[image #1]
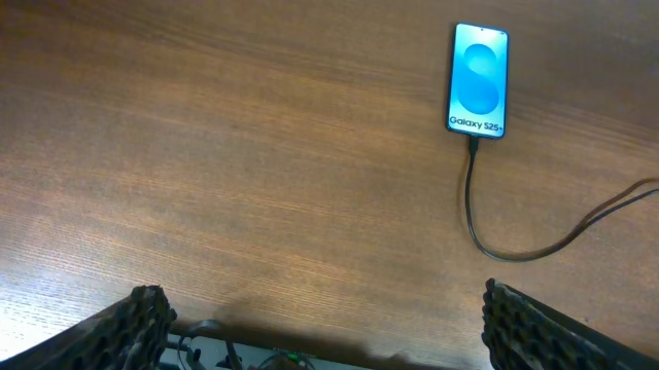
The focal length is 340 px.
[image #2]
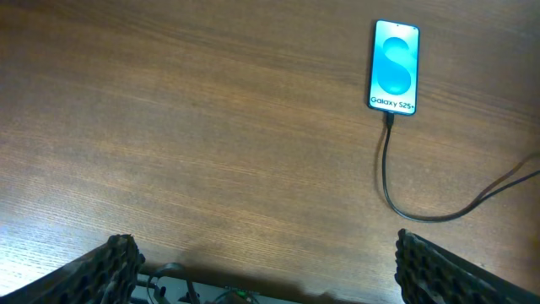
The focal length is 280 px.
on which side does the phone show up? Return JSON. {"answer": "right"}
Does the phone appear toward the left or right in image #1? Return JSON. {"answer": "right"}
